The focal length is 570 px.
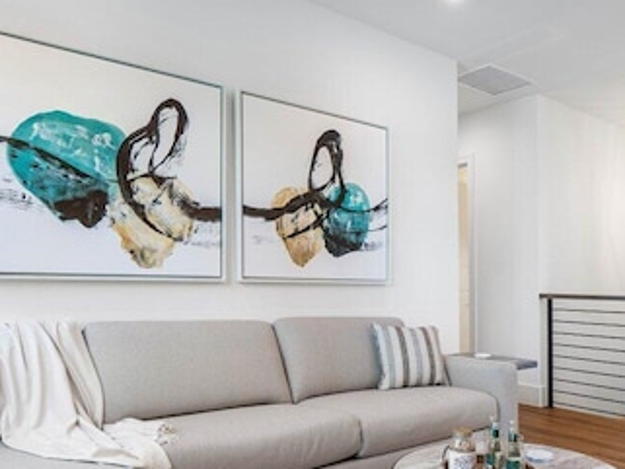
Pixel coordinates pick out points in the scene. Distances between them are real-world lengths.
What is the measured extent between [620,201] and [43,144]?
5.29m

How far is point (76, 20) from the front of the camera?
2.98 m

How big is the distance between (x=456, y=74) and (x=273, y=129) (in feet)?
5.93

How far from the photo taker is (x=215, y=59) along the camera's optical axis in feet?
11.0

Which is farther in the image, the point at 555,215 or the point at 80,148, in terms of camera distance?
the point at 555,215

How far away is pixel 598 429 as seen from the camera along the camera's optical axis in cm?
386

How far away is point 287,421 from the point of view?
96.3 inches

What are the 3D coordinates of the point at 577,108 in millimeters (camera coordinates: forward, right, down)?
(5197, 2549, -1222)

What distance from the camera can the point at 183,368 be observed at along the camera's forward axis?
2.74 meters

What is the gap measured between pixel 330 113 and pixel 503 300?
8.35 feet

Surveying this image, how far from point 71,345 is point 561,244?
413cm

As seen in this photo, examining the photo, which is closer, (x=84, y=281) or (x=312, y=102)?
(x=84, y=281)

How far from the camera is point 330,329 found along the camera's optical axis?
10.7ft

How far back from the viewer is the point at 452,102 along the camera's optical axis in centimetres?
435

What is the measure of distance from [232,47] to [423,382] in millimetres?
2195

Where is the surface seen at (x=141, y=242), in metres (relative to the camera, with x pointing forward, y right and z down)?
(3.00, -0.81, 0.05)

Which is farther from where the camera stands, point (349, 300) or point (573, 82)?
point (573, 82)

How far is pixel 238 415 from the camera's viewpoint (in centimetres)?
259

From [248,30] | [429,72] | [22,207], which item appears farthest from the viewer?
[429,72]

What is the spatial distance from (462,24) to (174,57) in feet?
6.07

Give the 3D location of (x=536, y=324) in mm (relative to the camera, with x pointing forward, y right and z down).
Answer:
(4723, 1992, 792)

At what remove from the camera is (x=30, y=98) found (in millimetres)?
2801

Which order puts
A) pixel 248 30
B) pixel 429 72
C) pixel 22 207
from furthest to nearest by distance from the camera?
pixel 429 72 → pixel 248 30 → pixel 22 207
